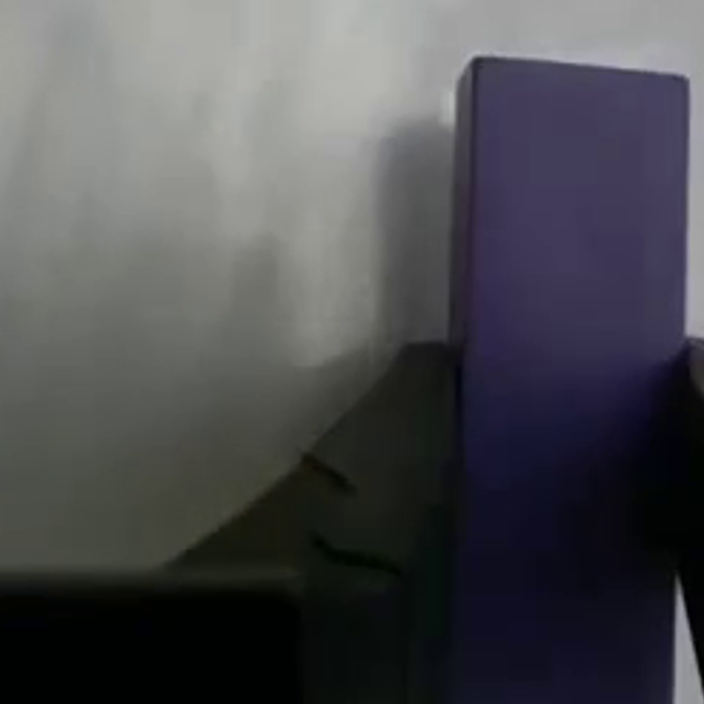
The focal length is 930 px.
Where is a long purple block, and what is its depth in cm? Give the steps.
Pixel: (570, 158)
Opposite edges: (462, 407), (662, 411)
Apparent span = √((662 − 462)² + (411 − 407)²) = 200 px
Real span ≈ 2.1 cm
Depth = focal length × real span ÷ apparent span = 930 × 2.1 ÷ 200 = 9.8 cm
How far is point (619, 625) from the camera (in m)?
0.094
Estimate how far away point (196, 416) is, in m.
0.109
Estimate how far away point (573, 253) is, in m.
0.095
